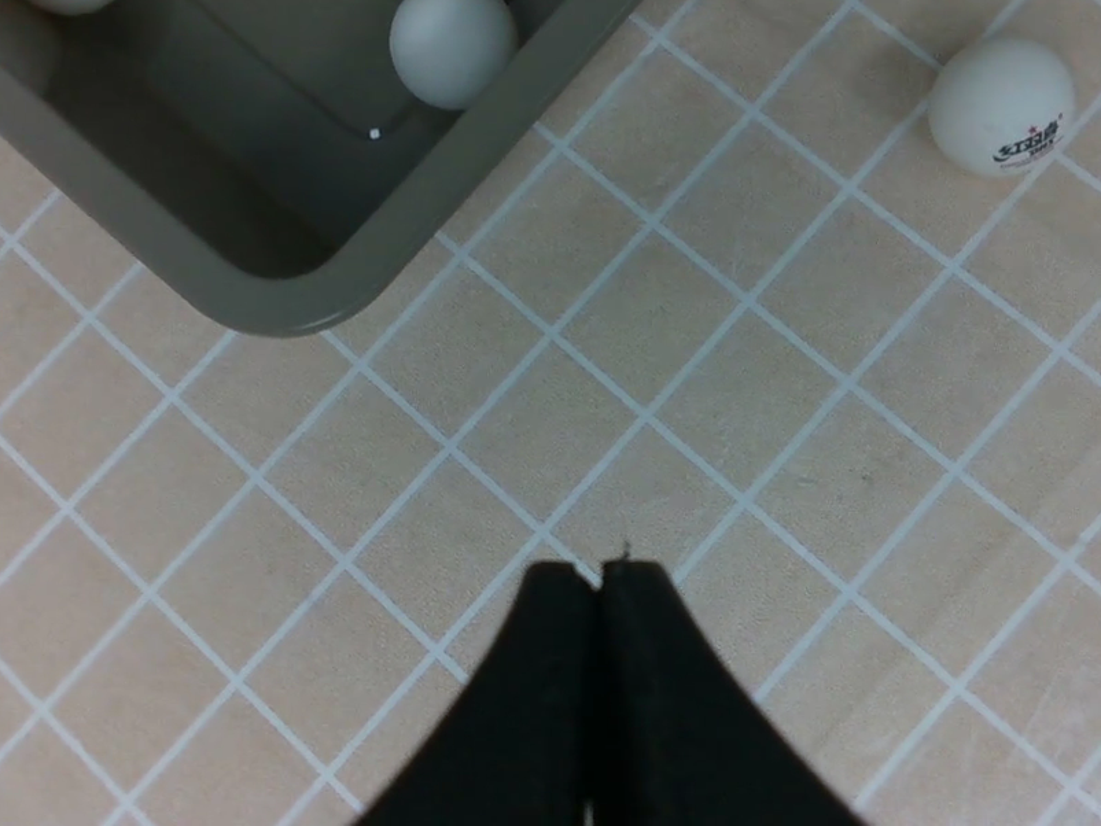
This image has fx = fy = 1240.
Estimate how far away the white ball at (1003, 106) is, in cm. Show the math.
True size ≈ 3.8 cm
Edges: (954, 57), (1049, 152)
Apparent size = sqrt((1049 - 954)^2 + (152 - 57)^2) = 134 px
Depth = focal length * true size / apparent size = 1240 * 3.8 / 134 = 35.2 cm
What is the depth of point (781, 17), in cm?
39.8
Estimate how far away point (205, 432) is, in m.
0.395
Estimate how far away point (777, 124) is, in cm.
39.2
